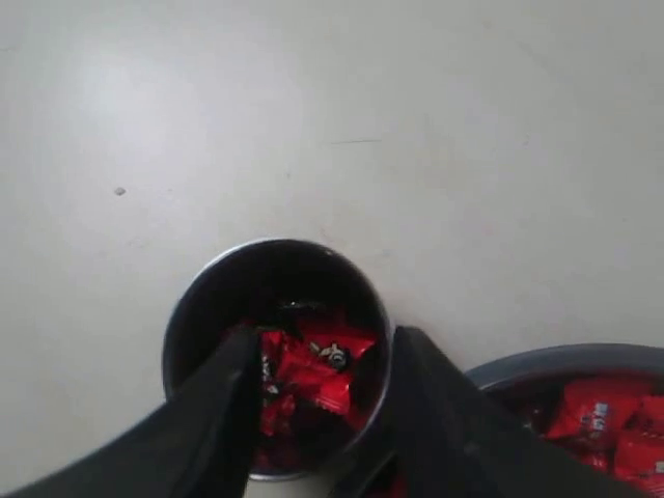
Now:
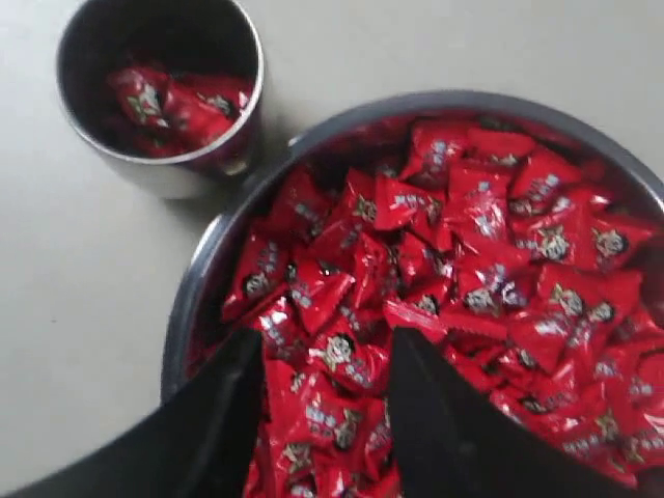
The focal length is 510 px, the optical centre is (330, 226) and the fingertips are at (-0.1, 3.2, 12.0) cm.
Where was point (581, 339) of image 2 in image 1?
out of view
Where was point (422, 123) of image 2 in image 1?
[578, 383]
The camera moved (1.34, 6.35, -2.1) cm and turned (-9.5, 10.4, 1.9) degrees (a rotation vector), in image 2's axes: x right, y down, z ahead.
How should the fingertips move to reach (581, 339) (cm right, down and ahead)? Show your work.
Match in image 1: out of view, so can't triangulate
Estimated depth: about 21.8 cm
Right of the camera = (x - centre x) * depth / focal length = (581 - 330) * 21.8 / 510 = 10.7 cm
Down from the camera = (y - centre y) * depth / focal length = (339 - 226) * 21.8 / 510 = 4.8 cm
From the fingertips = (right, down, depth) - fingertips = (10.7, 4.8, 21.8) - (-0.1, 3.2, 12.0) = (10.8, 1.6, 9.8) cm
Between the fingers? no
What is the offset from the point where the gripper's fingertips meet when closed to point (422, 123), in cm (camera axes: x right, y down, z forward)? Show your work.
Match in image 1: (578, 383)
Lens distortion: small
Corrected for the turn = (578, 383) rotated by (9.5, -10.4, -1.9) degrees = (469, 281)
Disparity in y = 281 - 123 = 158 px
Pixels from centre = 281 - 226 = 55 px
Depth = (focal length * move down - pixels from centre * move ahead) / disparity = (510 * 6.35 - 55 * (-2.1)) / 158 = (3238.5 - (-115.5)) / 158 = 3354 / 158 = 21.2 cm
Right of the camera = (x - centre x) * depth / focal length = (422 - 330) * 21.2 / 510 = 3.8 cm
Down from the camera = (y - centre y) * depth / focal length = (123 - 226) * 21.2 / 510 = -4.3 cm
From the fingertips = (right, down, depth) - fingertips = (3.8, -4.3, 21.2) - (-0.1, 3.2, 12.0) = (3.9, -7.5, 9.2) cm
Between the fingers? no
